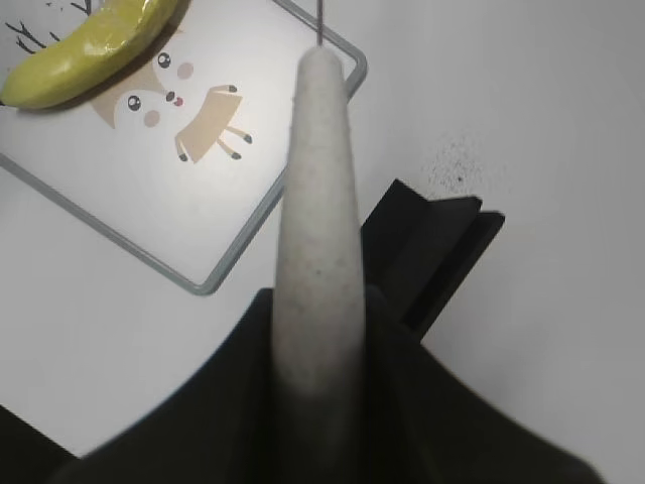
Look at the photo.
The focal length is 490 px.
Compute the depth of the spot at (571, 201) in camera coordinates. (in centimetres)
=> 36.8
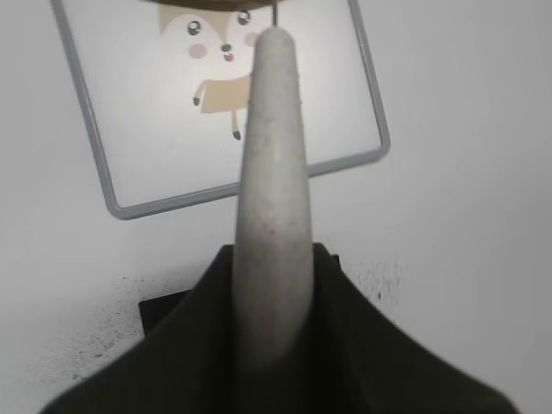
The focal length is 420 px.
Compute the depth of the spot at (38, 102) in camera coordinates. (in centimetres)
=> 30.8
